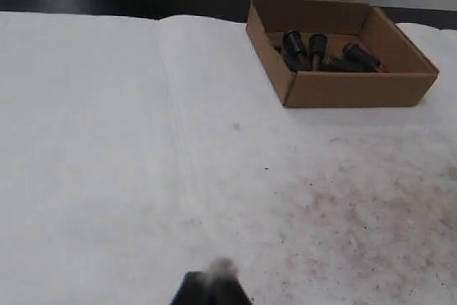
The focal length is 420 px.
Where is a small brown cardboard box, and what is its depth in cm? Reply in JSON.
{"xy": [347, 21], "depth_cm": 51.8}
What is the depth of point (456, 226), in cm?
33.7
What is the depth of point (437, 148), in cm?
40.1
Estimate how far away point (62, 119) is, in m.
0.351
